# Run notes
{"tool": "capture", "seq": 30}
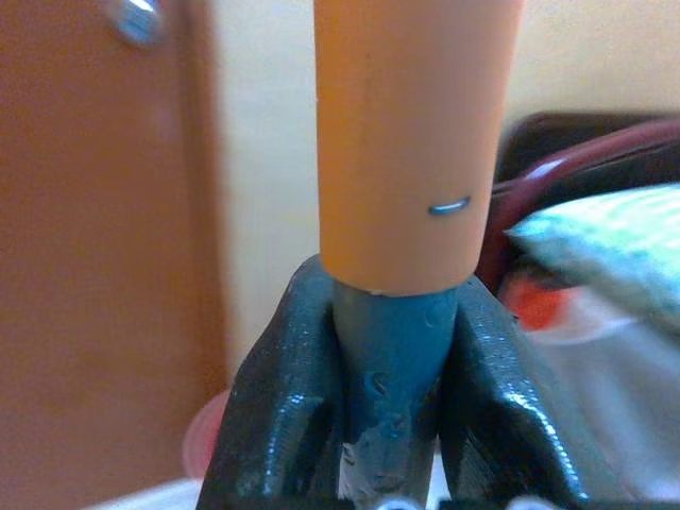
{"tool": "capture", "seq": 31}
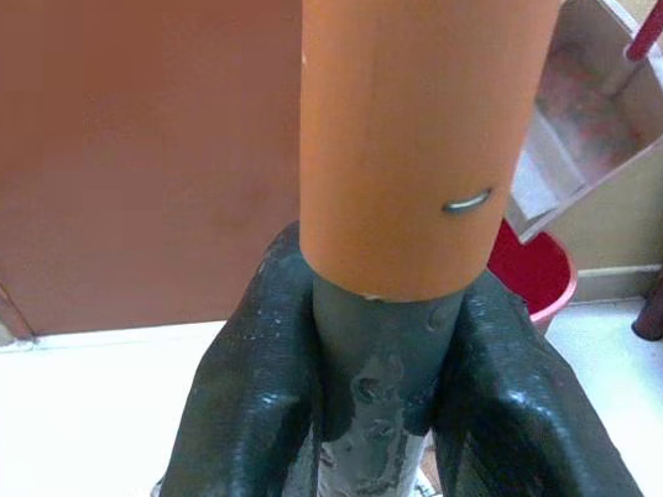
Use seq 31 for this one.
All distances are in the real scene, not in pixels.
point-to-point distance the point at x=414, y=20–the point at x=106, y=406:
997 mm
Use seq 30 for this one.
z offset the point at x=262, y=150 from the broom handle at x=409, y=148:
616 mm
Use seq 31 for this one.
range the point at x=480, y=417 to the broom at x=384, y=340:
14 mm
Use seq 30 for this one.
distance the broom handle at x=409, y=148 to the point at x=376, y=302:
21 mm
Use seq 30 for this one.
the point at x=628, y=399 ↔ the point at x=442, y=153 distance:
743 mm
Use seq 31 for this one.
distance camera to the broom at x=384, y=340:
64 mm
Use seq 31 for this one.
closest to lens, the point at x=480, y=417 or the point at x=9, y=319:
The point at x=480, y=417
